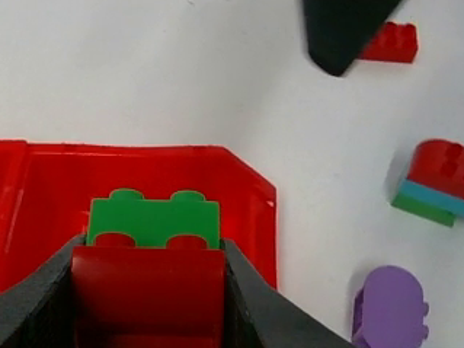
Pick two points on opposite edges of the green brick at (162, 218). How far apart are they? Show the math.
Real size ≈ 3.1 cm
Endpoints: (90, 216), (219, 221)
Size in the image = √((219 − 90)² + (221 − 216)²) = 129 px
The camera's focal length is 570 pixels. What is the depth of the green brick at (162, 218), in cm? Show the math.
Depth = focal length × real size ÷ size in the image = 570 × 3.1 ÷ 129 = 13.7 cm
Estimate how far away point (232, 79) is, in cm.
52.1
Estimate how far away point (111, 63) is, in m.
0.536
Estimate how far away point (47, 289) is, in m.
0.107
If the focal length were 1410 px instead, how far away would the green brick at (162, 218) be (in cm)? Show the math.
Depth = focal length × real size ÷ size in the image = 1410 × 3.1 ÷ 129 = 33.9 cm
